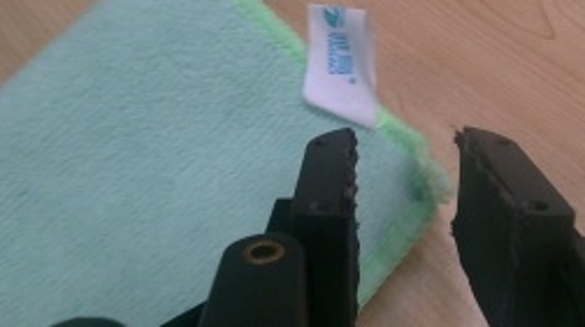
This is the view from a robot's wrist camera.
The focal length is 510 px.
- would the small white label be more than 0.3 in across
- Yes.
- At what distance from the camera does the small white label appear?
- 6.0 in.
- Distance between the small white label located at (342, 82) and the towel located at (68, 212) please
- 3.2 in.
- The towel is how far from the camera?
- 5.1 in.
